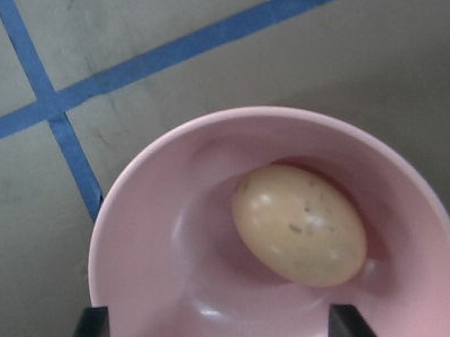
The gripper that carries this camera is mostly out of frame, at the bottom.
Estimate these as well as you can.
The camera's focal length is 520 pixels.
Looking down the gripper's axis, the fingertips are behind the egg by 4.7 centimetres.
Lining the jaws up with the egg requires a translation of 3.6 centimetres to the right and 2.1 centimetres up.
